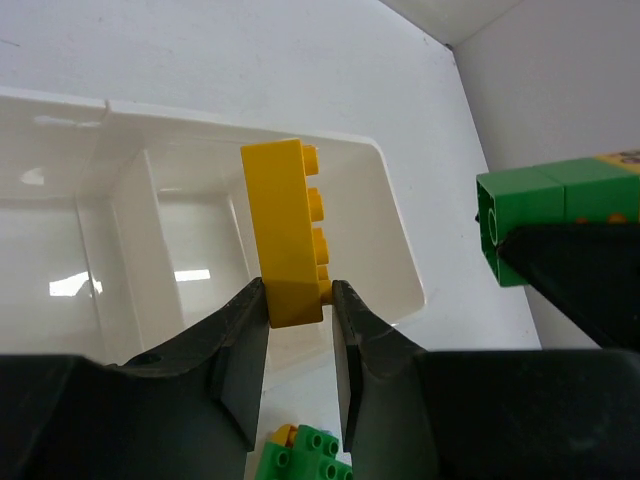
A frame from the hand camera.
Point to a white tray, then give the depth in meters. [395, 251], 0.30 metres
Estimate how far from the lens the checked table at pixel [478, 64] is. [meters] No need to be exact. can't see any checked table
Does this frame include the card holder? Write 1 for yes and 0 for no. 0
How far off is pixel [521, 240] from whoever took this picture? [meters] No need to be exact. 0.12
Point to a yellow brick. [285, 225]
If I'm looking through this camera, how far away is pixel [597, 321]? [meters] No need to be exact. 0.12
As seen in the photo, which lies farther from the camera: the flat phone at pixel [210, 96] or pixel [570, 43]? flat phone not visible
